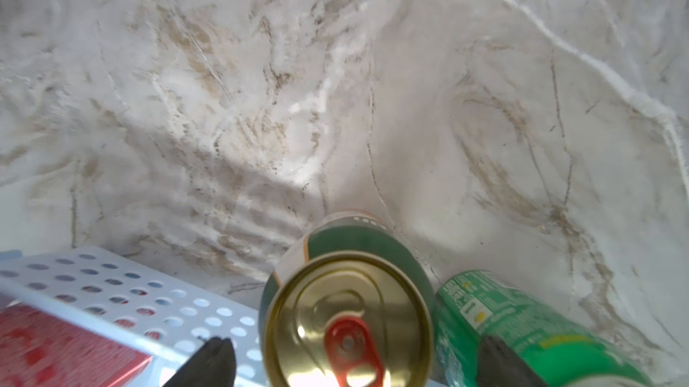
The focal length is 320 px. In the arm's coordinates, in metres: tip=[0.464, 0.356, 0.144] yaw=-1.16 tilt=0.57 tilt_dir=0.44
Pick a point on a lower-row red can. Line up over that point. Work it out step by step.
Lower-row red can: at (13, 377)
Where the gripper would land: (358, 342)
Offset right in the picture ≈ -0.126 m
Offset up in the picture ≈ -0.018 m
Picture right, in the arm's axes = (cos(yaw), sin(yaw)) = (cos(-1.16), sin(-1.16)) = (0.399, -0.917)
Picture up, in the arm's axes = (-sin(yaw), cos(yaw)) = (0.917, 0.399)
Move = offset right × picture right + offset up × picture up = -0.126 × (0.399, -0.917) + (-0.018) × (0.917, 0.399) = (-0.067, 0.108) m
New position = tip + move = (0.464, 0.356) + (-0.067, 0.108) = (0.397, 0.464) m
Distance to move = √((-0.067)² + 0.108²) = 0.127 m
Already lined up (within 0.02 m)? 0.127 ≥ 0.02, so no
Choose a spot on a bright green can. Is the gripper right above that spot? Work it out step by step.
Bright green can: at (481, 306)
Where the gripper would land: (358, 342)
Offset right in the picture ≈ 0.061 m
Offset up in the picture ≈ -0.005 m (measured in the arm's xy plane; from this camera angle, the point appears above the landing spot)
Picture right, in the arm's axes = (cos(yaw), sin(yaw)) = (cos(-1.16), sin(-1.16)) = (0.399, -0.917)
Picture up, in the arm's axes = (-sin(yaw), cos(yaw)) = (0.917, 0.399)
Move = offset right × picture right + offset up × picture up = 0.061 × (0.399, -0.917) + (-0.005) × (0.917, 0.399) = (0.020, -0.058) m
New position = tip + move = (0.464, 0.356) + (0.020, -0.058) = (0.484, 0.298) m
Distance to move = √(0.020² + (-0.058)²) = 0.061 m
Lined up (within 0.02 m)? 0.061 ≥ 0.02, so no
